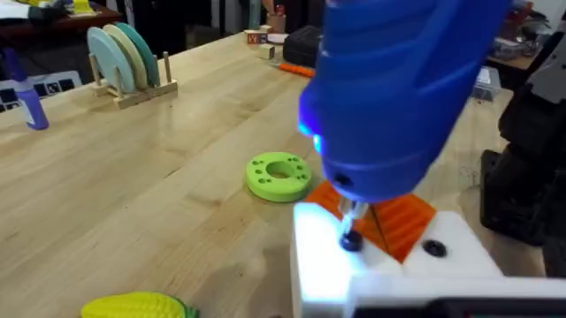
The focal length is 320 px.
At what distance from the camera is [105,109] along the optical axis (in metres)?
0.552

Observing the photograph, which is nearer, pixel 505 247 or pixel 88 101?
pixel 505 247

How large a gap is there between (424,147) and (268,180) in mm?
314

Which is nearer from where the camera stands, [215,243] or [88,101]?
[215,243]

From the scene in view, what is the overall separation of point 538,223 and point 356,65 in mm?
427

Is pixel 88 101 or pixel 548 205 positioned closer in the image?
pixel 548 205

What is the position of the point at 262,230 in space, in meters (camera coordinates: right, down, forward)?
(-0.021, 0.078, 0.369)

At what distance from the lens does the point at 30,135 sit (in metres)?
0.472

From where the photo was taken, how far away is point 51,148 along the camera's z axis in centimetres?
45.2

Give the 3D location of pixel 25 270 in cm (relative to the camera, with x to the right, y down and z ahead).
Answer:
(-23.9, 10.1, 30.1)

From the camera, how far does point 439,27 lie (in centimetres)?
8.5

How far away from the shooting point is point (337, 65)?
101 millimetres

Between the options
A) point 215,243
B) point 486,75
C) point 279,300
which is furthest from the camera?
point 486,75

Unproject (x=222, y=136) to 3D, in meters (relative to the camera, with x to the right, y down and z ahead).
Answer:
(-0.094, -0.042, 0.518)

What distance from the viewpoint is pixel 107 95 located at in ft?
1.935

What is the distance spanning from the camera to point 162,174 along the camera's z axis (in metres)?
0.430

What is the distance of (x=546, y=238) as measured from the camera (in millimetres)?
388

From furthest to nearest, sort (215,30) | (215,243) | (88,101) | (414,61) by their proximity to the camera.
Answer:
(215,30) → (88,101) → (215,243) → (414,61)

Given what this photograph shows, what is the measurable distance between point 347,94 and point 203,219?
0.306 m

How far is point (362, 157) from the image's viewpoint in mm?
110

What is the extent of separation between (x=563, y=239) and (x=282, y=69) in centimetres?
60.7

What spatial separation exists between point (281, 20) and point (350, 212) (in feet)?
3.301

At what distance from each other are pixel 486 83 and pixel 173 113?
70.7 centimetres
